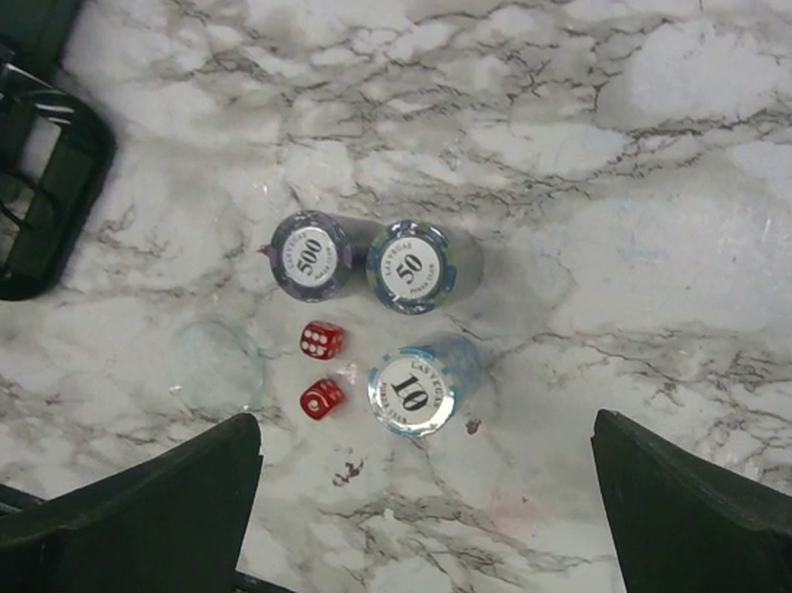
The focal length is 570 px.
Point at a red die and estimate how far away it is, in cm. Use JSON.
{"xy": [322, 339], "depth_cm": 30.7}
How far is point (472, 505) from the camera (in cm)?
32.1
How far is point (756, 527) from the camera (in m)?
0.072
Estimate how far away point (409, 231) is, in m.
0.237
